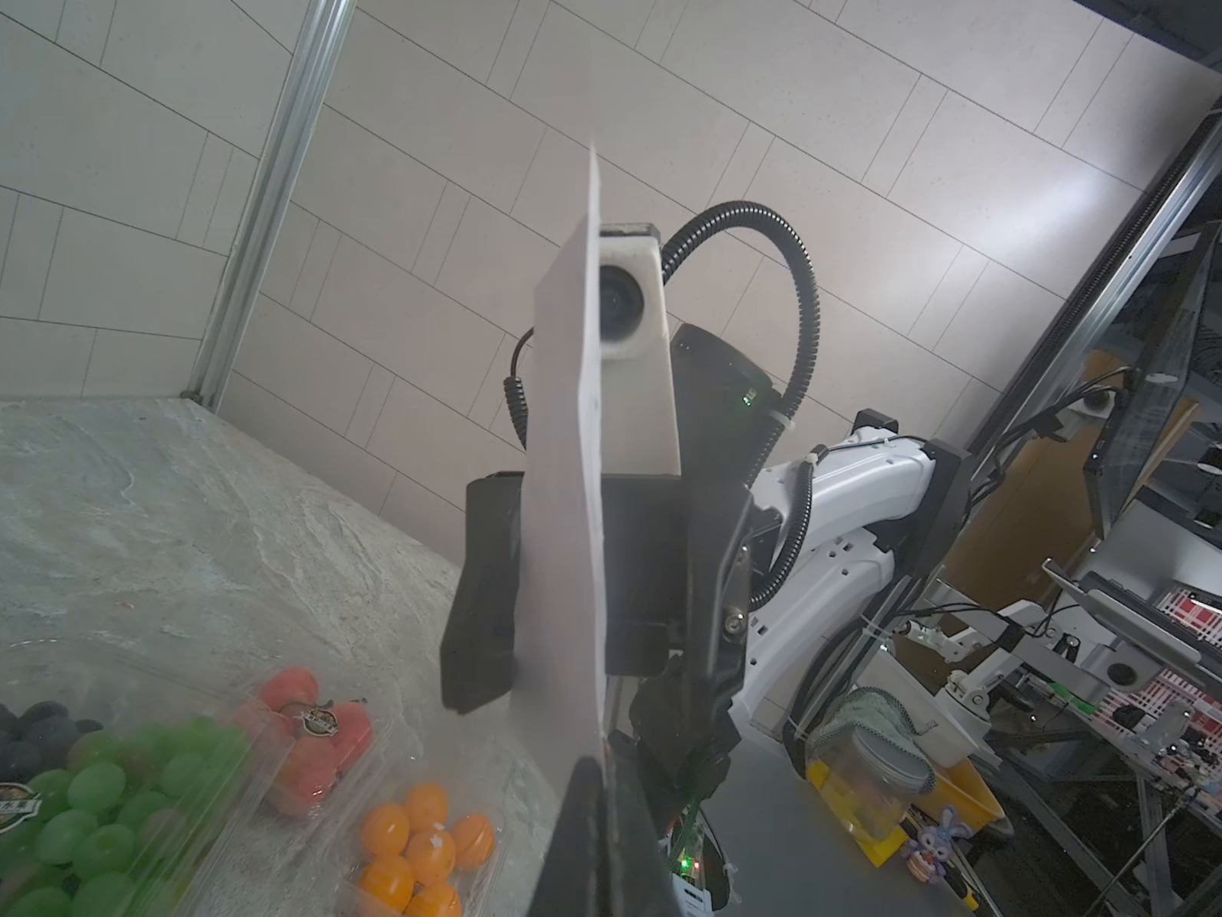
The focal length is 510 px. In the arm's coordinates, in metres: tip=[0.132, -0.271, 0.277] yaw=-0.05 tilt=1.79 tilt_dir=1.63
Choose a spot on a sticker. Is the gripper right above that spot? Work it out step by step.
Sticker: pixel (16, 800)
Where the gripper would land: below the picture
Offset right in the picture ≈ -0.166 m
Offset up in the picture ≈ 0.087 m
Picture right, in the arm's axes = (cos(yaw), sin(yaw)) = (cos(-0.05), sin(-0.05)) = (0.999, -0.050)
Picture up, in the arm's axes = (-sin(yaw), cos(yaw)) = (0.050, 0.999)
Move = offset right × picture right + offset up × picture up = -0.166 × (0.999, -0.050) + 0.087 × (0.050, 0.999) = (-0.161, 0.095) m
Target = tip + move = (0.132, -0.271) + (-0.161, 0.095) = (-0.029, -0.176) m
Distance to move = √((-0.161)² + 0.095²) = 0.187 m
Lined up (within 0.02 m)? 0.187 ≥ 0.02, so no
